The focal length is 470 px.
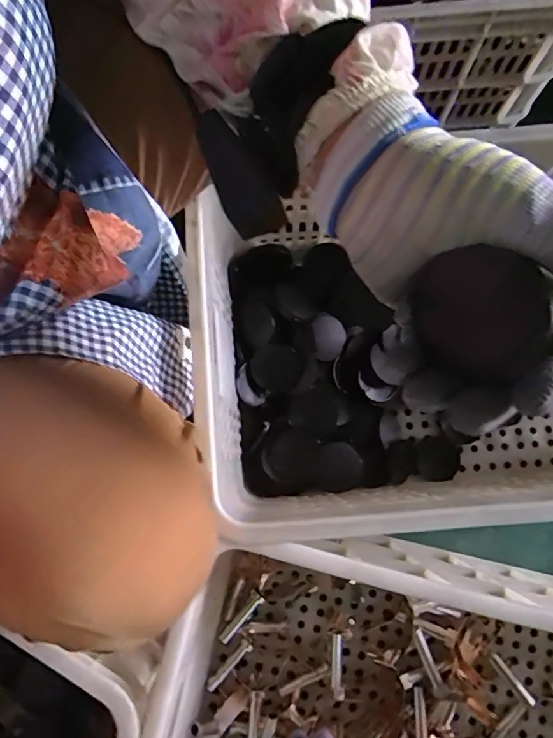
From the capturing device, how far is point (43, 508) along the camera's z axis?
23.6cm

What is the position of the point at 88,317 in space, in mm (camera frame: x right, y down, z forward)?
(-144, -39, 360)

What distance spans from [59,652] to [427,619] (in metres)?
0.443

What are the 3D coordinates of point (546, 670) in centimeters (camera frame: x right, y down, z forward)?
(34.5, 38.5, 59.8)

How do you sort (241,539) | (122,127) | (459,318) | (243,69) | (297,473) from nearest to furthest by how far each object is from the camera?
(459,318) < (243,69) < (122,127) < (241,539) < (297,473)

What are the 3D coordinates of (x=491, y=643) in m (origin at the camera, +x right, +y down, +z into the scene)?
(0.277, 0.354, 0.603)

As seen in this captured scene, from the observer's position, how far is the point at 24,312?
27.4cm

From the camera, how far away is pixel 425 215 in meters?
0.193

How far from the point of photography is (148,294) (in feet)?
1.426

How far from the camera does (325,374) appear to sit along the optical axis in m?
0.625

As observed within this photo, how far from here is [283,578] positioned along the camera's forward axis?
623mm

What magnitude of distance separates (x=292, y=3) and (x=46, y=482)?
262 millimetres

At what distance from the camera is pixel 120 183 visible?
1.126 ft

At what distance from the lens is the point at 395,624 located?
607mm

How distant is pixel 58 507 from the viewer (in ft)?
0.775

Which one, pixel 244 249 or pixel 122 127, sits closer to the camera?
pixel 122 127

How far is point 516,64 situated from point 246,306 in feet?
1.516

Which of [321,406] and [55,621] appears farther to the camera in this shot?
[321,406]

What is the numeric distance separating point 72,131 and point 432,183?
0.865ft

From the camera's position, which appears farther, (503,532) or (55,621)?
(503,532)

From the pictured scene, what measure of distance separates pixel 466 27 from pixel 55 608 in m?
0.652

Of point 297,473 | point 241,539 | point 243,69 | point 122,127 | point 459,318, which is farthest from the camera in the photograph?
point 297,473

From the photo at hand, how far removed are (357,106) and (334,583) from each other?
0.579 metres
